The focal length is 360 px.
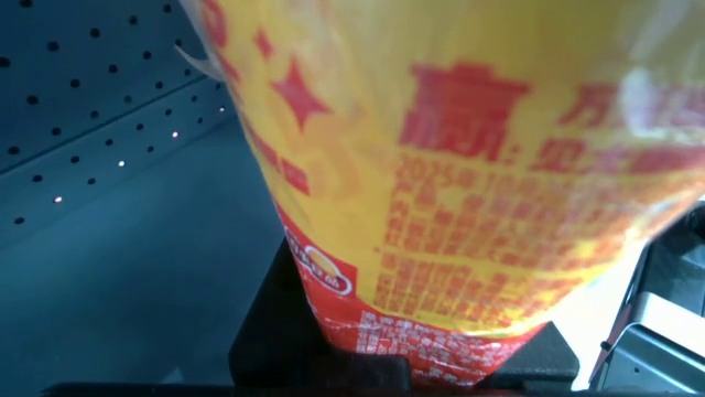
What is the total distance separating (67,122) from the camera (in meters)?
0.227

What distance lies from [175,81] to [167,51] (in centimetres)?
2.3

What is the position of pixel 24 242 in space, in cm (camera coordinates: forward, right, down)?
(24.3, -22.4, 2.6)

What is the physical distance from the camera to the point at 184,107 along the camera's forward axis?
0.936ft

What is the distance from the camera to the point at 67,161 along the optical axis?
0.784 ft

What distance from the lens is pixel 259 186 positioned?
0.334 meters

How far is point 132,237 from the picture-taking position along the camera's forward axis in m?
0.285

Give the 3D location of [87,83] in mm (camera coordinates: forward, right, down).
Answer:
(224, -166, -76)

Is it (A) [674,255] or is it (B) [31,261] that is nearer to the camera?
(B) [31,261]

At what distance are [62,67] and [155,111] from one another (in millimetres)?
64

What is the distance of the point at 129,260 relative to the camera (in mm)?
283

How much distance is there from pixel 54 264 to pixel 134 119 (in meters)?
0.119

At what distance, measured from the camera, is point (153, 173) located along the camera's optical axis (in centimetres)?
29.2

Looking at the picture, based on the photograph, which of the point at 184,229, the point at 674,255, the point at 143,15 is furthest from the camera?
the point at 674,255

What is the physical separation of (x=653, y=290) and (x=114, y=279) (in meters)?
0.542

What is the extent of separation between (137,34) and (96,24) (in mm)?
24

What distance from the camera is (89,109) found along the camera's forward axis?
0.764 feet

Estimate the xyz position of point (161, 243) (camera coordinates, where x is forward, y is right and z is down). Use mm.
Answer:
(296, -158, 33)

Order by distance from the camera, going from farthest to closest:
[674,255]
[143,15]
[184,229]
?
[674,255], [184,229], [143,15]

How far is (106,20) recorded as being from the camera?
21.3 centimetres

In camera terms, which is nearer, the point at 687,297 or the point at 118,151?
the point at 118,151

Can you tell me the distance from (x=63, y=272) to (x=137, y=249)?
49mm
